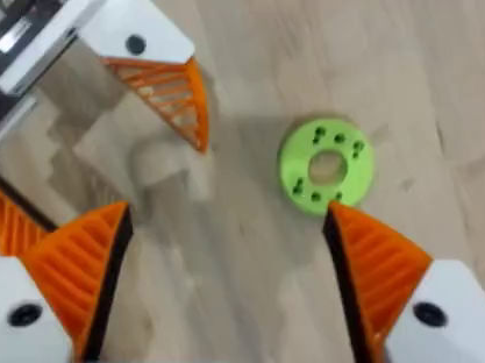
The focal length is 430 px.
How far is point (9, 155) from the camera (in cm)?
40.4
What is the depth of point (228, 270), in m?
0.420
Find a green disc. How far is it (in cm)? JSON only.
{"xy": [326, 137], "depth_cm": 38.1}
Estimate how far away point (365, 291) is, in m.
0.130
